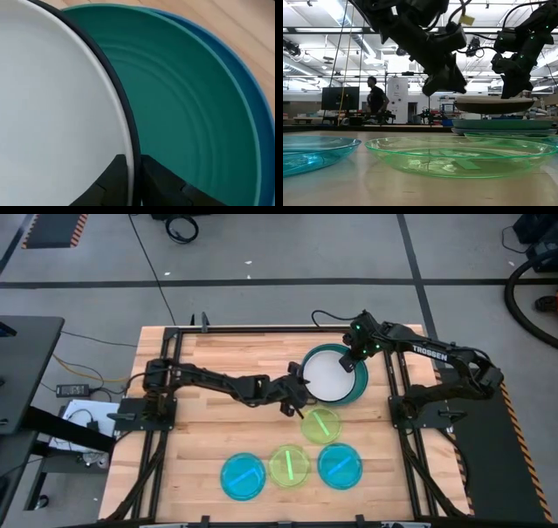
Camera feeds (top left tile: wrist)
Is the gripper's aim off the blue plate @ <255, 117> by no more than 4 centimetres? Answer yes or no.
No.
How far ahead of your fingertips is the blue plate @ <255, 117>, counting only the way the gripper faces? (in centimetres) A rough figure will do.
~7 centimetres.
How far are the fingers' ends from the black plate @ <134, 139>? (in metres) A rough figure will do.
~0.01 metres.
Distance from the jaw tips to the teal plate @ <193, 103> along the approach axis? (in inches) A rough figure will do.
~4 inches.
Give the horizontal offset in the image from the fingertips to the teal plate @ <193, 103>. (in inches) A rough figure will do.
2 inches right.
